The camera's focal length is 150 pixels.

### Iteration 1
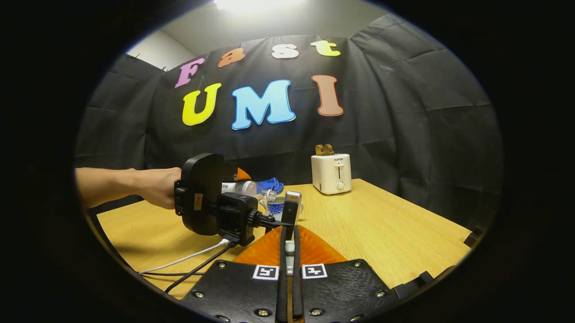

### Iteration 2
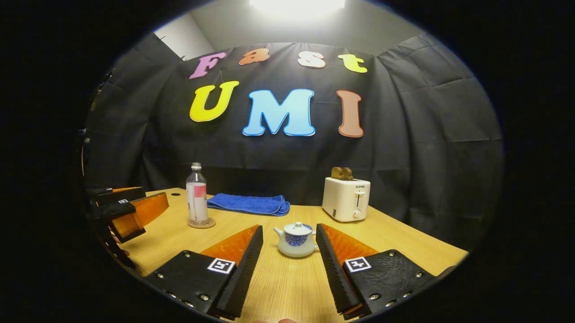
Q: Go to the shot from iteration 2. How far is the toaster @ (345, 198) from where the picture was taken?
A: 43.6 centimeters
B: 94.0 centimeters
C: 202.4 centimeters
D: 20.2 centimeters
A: A
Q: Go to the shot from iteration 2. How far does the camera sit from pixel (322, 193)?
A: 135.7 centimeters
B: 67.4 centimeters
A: B
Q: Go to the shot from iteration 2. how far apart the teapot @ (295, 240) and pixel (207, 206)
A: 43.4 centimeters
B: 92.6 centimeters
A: A
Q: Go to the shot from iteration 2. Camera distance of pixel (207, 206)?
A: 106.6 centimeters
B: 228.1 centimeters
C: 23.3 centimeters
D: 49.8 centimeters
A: D
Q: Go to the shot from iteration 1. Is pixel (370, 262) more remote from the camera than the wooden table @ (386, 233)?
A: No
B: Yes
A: A
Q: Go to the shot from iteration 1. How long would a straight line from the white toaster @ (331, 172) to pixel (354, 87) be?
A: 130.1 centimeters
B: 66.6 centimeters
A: B
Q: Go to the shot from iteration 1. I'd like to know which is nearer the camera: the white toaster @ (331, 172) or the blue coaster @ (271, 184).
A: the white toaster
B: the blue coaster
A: A
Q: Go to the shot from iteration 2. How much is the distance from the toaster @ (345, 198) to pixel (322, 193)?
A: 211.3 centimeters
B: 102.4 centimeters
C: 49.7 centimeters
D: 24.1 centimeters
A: D
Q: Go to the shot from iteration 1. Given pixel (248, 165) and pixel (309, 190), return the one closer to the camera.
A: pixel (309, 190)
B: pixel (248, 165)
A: A
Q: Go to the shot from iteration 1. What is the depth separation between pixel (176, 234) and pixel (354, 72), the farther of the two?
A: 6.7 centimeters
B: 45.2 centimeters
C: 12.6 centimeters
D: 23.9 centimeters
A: B
